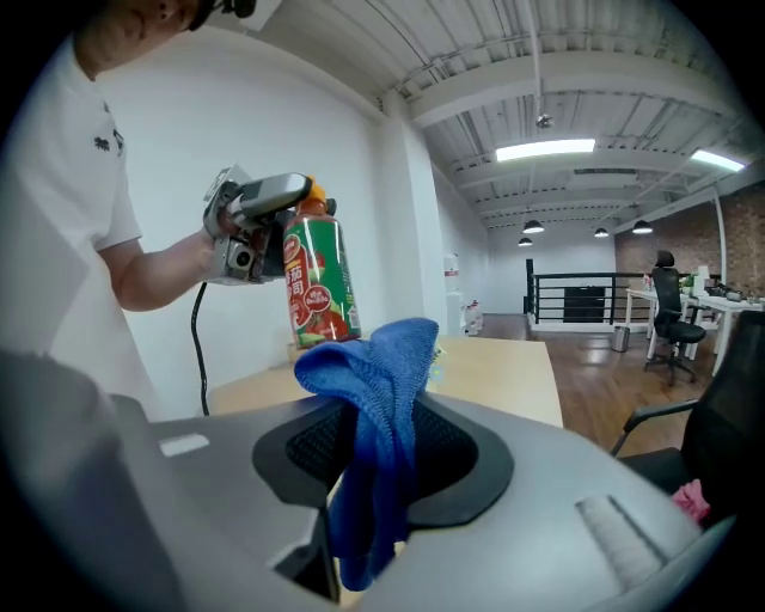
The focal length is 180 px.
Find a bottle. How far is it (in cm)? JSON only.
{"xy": [317, 275], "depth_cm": 11.7}
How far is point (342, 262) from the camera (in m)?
0.132
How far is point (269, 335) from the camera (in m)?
0.709
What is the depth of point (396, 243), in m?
1.375
